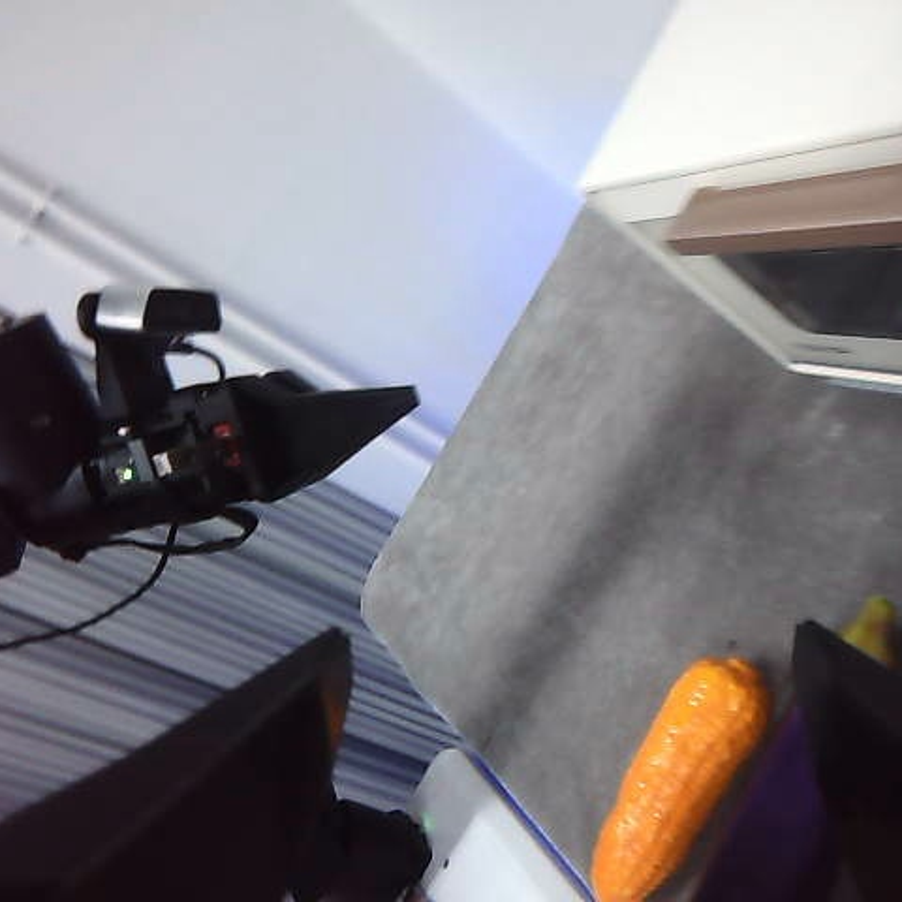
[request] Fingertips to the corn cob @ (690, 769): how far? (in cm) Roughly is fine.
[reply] 31 cm.
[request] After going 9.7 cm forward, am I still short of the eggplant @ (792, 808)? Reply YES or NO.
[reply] YES.
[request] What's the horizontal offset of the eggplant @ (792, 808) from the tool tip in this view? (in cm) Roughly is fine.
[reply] Right: 9 cm.
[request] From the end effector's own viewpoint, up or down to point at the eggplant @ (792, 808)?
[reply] Down.
